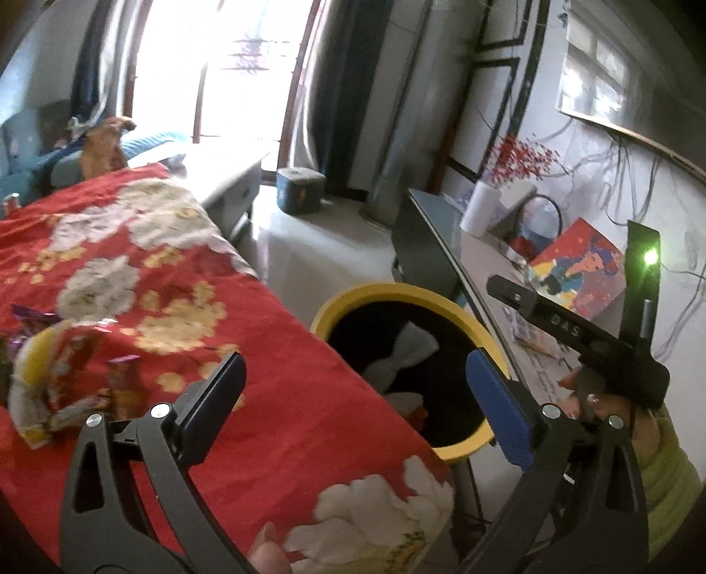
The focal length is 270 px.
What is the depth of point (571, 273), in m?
0.616
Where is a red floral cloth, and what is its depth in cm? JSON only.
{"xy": [274, 398], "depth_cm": 17.0}
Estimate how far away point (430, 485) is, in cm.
14.6
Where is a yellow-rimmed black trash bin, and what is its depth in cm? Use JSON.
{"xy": [460, 313], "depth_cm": 40.4}
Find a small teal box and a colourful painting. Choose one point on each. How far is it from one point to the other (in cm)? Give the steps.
Small teal box: pixel (300, 190), depth ≈ 159.5 cm
Colourful painting: pixel (578, 274), depth ≈ 59.3 cm
Gap in the image plane ≈ 112.2 cm
Depth gap = 159.5 − 59.3 = 100.2 cm
Total distance = √(gap in the image plane² + depth gap²) = √(112.2² + 100.2²) = 150.4 cm
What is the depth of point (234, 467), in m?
0.123
